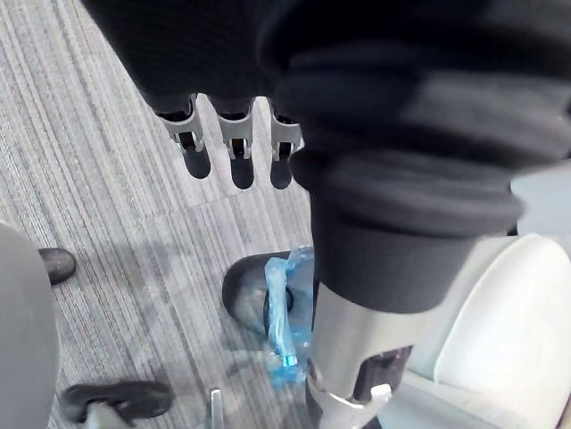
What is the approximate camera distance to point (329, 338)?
7.8 centimetres

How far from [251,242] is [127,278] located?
0.857ft

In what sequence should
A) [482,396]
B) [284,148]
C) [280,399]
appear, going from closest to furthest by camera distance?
1. [284,148]
2. [482,396]
3. [280,399]

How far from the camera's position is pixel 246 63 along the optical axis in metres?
0.068

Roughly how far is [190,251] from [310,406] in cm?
53.6

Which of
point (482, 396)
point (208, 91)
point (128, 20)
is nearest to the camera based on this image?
point (128, 20)

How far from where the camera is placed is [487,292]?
60.1 cm

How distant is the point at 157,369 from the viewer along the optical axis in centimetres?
54.6

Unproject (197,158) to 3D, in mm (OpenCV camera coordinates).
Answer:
(-58, -39, 165)

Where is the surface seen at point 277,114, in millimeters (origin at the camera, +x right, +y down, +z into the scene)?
(-7, -53, 133)

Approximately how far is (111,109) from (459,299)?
0.857 meters

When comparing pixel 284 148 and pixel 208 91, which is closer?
pixel 208 91

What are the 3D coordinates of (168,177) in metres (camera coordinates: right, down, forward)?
(-0.262, -0.096, 0.572)

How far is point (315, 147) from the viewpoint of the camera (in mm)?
63

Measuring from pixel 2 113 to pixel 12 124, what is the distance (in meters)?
0.023

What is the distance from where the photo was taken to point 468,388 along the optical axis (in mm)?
504

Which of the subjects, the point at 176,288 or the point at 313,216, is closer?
the point at 313,216

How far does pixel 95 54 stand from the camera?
0.524 m

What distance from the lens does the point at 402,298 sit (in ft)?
0.205

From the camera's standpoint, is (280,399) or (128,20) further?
(280,399)

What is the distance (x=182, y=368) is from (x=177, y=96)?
0.624 meters

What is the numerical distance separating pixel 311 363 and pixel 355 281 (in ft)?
0.144

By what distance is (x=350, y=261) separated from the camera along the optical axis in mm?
63
